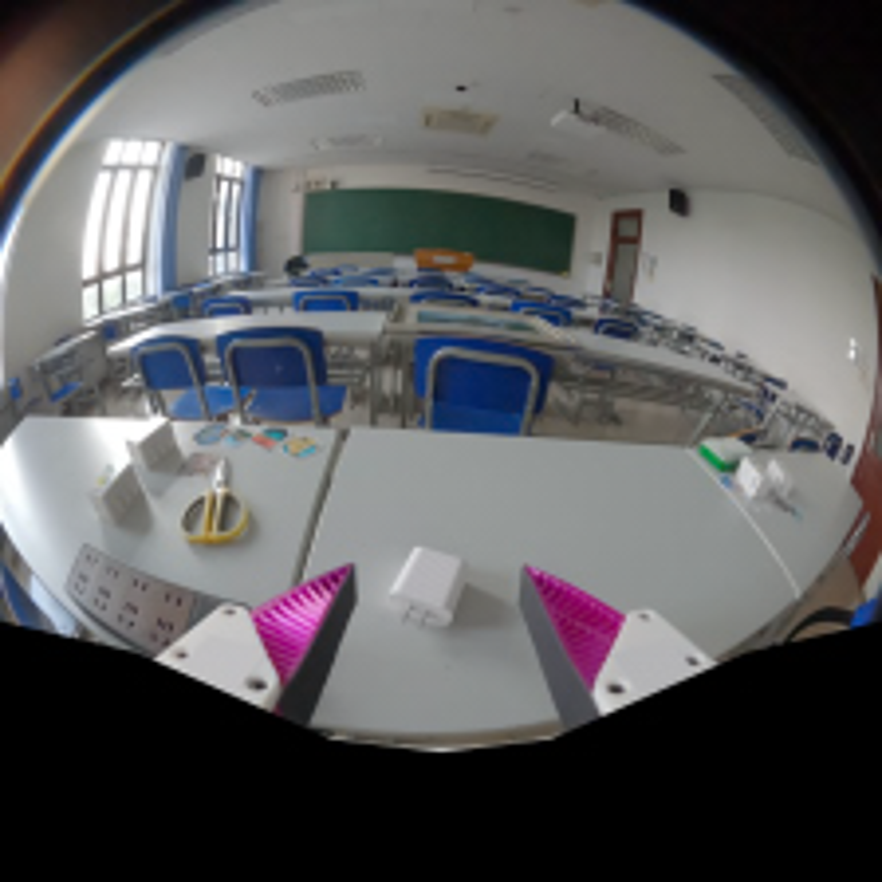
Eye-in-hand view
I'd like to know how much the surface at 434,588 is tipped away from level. 6°
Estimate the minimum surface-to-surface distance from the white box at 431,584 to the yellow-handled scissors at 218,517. 0.165 metres
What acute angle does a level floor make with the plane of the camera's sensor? 59°
